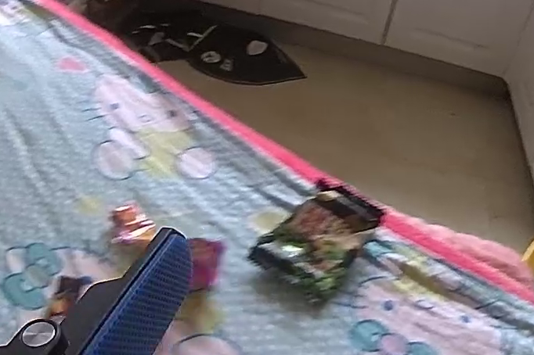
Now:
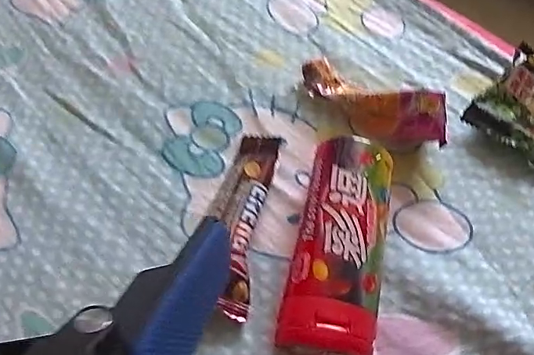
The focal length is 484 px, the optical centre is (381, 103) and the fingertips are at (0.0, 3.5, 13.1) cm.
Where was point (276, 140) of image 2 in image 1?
[82, 281]
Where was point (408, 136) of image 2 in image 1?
[191, 278]
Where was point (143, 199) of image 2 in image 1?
out of view
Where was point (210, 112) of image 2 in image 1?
[39, 253]
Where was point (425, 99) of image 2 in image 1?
[198, 248]
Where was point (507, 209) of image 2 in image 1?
[284, 342]
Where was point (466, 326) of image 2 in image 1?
out of view
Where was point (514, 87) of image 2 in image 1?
[303, 224]
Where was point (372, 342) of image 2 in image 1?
out of view
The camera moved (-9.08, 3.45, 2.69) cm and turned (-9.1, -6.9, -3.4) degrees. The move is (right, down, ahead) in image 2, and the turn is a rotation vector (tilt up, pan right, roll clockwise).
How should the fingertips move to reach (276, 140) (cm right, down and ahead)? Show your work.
Match in image 1: (82, 281)
Lens distortion: too large to triangulate
Depth ~ 21.4 cm
Right of the camera = (x - centre x) * depth / focal length = (276 - 381) * 21.4 / 484 = -4.6 cm
Down from the camera = (y - centre y) * depth / focal length = (140 - 103) * 21.4 / 484 = 1.6 cm
From the fingertips = (right, down, depth) - fingertips = (-4.6, 1.6, 21.4) - (0.0, 3.5, 13.1) = (-4.6, -1.9, 8.3) cm
Would the fingertips close on that exact spot? no
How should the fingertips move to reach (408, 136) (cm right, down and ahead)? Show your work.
Match in image 1: (191, 278)
Lens distortion: too large to triangulate
Depth ~ 23.5 cm
Right of the camera = (x - centre x) * depth / focal length = (408 - 381) * 23.5 / 484 = 1.3 cm
Down from the camera = (y - centre y) * depth / focal length = (136 - 103) * 23.5 / 484 = 1.6 cm
From the fingertips = (right, down, depth) - fingertips = (1.3, 1.6, 23.5) - (0.0, 3.5, 13.1) = (1.3, -1.9, 10.4) cm
Would the fingertips close on that exact spot? no
